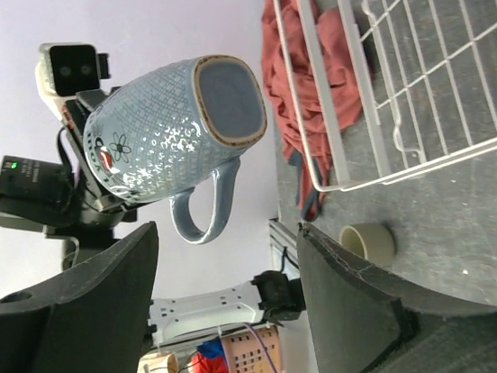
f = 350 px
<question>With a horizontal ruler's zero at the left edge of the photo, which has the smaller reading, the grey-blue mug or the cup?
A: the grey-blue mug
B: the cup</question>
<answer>A</answer>
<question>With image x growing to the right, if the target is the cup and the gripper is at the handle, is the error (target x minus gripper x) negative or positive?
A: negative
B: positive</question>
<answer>B</answer>
